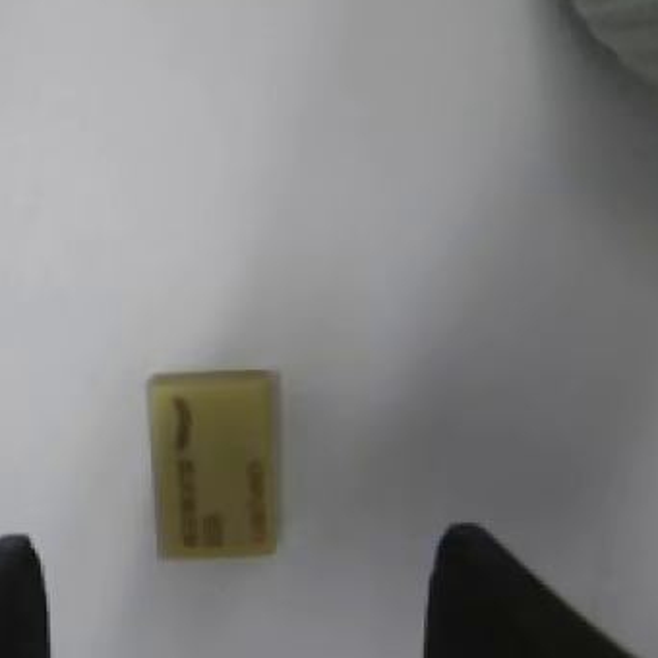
Ignore everything else; how wide is the small yellow eraser?
A: 0.010 meters
B: 0.020 meters
B
How long is the small yellow eraser at its longest point?
A: 0.032 meters
B: 0.016 meters
C: 0.009 meters
D: 0.004 meters
A
